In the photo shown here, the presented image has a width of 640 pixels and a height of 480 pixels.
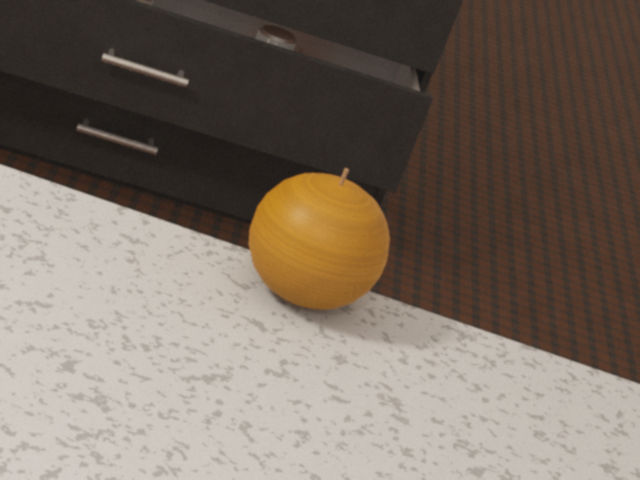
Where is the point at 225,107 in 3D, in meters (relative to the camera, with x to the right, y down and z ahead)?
(-0.124, -0.174, 2.558)

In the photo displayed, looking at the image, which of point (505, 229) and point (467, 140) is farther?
point (467, 140)

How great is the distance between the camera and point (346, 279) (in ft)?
3.564

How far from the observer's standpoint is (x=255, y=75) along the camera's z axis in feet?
8.331

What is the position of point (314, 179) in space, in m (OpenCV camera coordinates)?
(-0.003, -0.034, 1.101)

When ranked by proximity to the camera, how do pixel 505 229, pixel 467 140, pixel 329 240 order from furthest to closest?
pixel 467 140 > pixel 505 229 > pixel 329 240

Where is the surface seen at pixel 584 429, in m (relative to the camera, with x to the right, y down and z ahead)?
(0.150, 0.107, 1.104)

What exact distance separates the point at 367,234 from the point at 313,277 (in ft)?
0.127

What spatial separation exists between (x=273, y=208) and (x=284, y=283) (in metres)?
0.042

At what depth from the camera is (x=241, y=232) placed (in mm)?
2755

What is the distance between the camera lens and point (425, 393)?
1.078 meters

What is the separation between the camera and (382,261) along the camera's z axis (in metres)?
1.103

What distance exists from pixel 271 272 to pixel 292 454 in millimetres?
150

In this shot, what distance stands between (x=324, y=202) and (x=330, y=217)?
1.0cm

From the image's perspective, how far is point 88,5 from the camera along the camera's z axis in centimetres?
249.3

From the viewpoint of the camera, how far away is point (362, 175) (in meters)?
2.604

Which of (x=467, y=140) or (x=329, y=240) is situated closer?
(x=329, y=240)

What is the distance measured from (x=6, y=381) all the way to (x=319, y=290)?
213mm

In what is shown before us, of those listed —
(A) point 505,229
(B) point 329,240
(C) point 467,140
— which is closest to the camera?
(B) point 329,240

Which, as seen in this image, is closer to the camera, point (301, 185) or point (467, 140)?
point (301, 185)

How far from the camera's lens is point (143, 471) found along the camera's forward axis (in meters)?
0.913

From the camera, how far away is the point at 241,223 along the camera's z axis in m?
2.781

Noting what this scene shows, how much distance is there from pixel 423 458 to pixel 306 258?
13.6 centimetres
